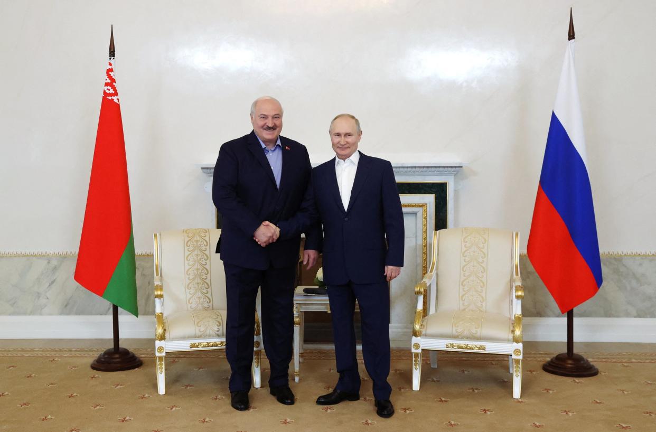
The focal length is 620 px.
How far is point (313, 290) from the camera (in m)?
4.566
